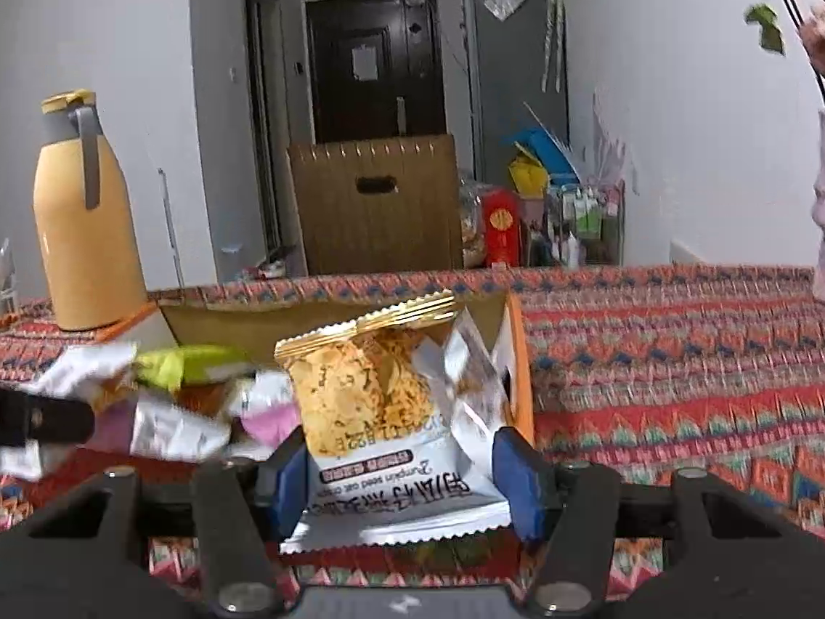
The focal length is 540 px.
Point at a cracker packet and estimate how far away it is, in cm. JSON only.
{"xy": [403, 414], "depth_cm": 13.1}
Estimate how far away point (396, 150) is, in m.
1.225
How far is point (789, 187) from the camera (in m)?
0.810
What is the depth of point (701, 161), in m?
1.211
